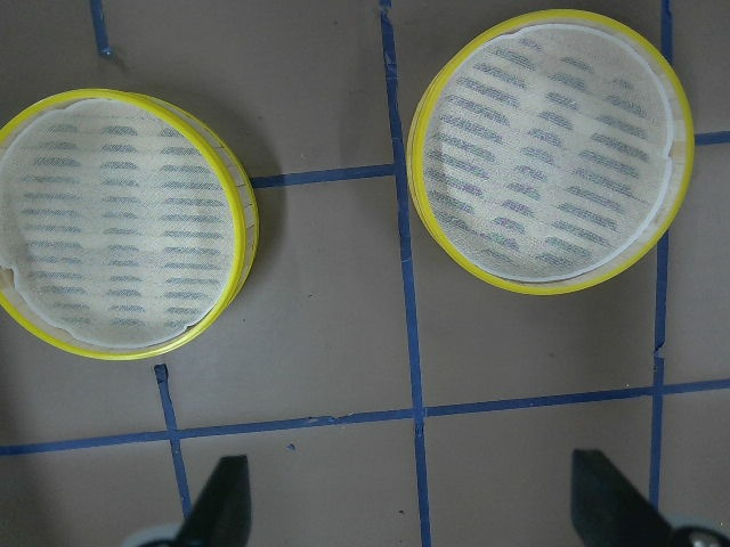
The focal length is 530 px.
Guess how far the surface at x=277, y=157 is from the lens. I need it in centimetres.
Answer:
46.9 centimetres
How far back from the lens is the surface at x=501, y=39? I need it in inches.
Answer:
16.7 inches
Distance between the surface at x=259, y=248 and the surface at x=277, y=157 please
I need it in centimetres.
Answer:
8.4 centimetres
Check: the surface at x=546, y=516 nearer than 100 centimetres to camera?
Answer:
yep
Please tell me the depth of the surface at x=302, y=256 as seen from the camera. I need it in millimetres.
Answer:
489 millimetres
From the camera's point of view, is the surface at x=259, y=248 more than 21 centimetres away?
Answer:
yep
